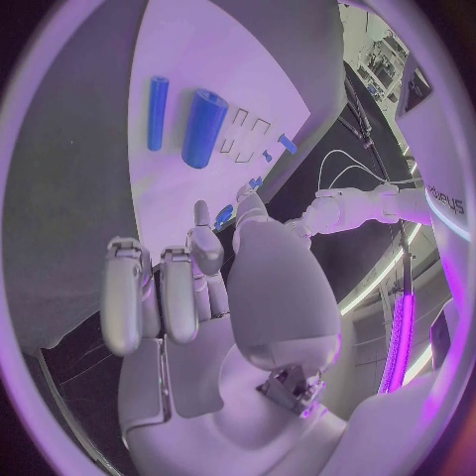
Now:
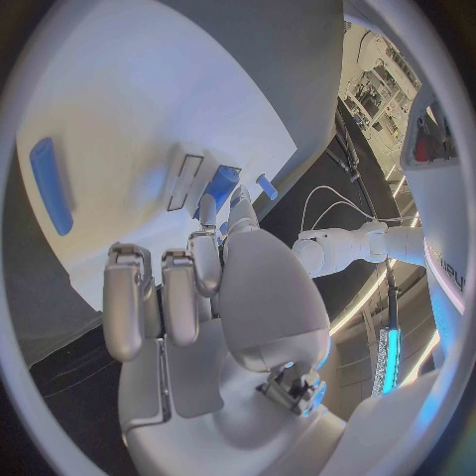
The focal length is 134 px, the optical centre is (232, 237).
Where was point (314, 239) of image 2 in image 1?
[330, 197]
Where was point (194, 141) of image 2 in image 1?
[242, 100]
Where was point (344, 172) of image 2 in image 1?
[357, 139]
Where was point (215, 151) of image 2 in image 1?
[253, 109]
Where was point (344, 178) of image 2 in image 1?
[358, 145]
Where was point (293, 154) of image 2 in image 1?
[307, 118]
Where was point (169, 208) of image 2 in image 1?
[222, 148]
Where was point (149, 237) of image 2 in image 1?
[200, 177]
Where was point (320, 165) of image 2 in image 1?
[334, 132]
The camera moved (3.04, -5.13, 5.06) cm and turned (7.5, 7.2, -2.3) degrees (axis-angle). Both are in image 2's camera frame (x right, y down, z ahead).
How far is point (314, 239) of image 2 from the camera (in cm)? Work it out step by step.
Match in image 1: (330, 197)
Lens distortion: too large to triangulate
Depth ≈ 33.4 cm
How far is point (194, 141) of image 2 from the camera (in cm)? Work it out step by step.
Match in image 1: (242, 100)
Lens distortion: too large to triangulate
Depth ≈ 9.6 cm
